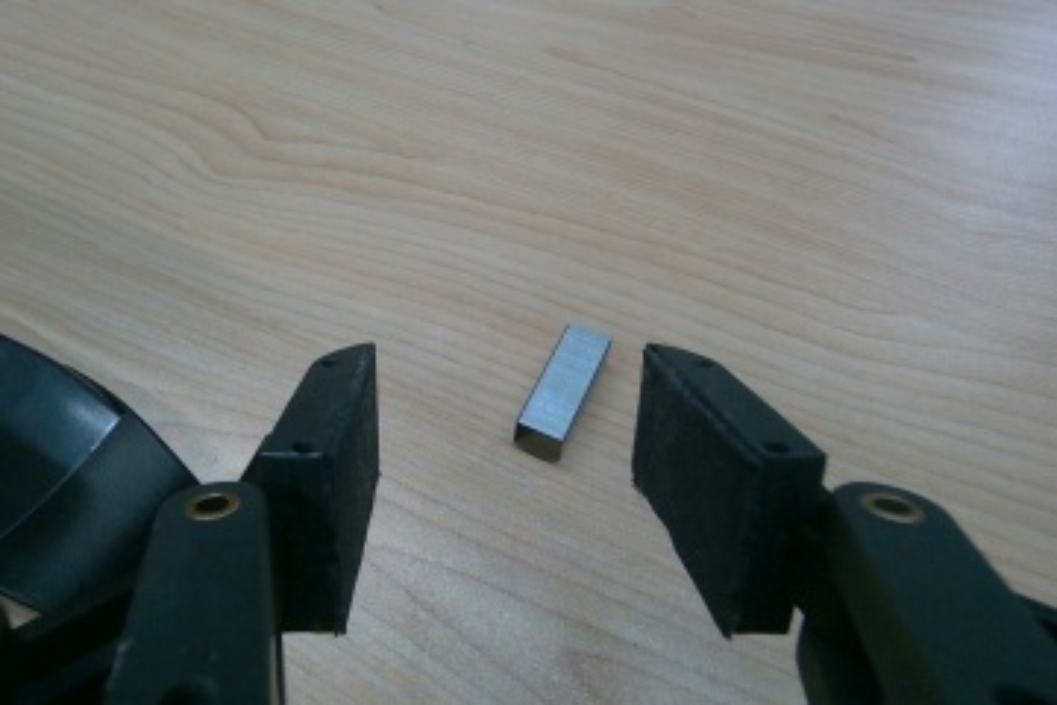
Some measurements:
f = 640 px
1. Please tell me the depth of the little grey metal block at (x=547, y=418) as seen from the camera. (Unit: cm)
15.7 centimetres
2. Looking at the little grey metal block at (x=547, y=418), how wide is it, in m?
0.012 metres
